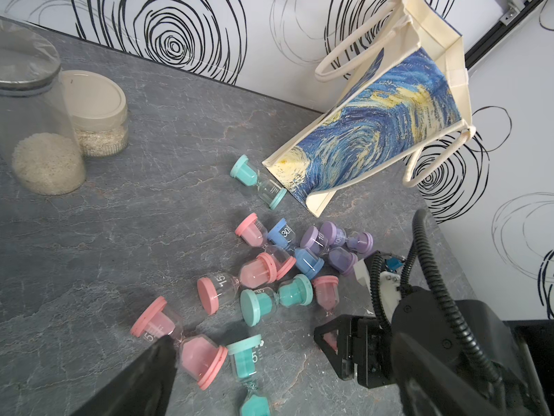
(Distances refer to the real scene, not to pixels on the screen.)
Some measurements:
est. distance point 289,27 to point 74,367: 65 cm
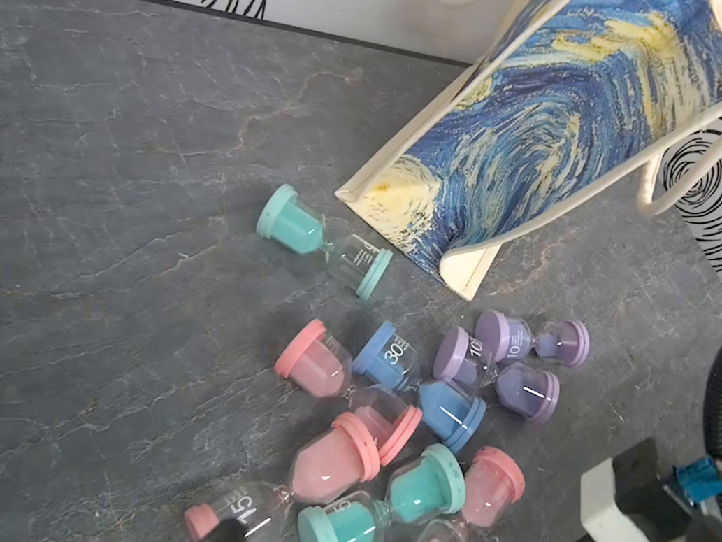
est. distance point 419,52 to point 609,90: 40 cm
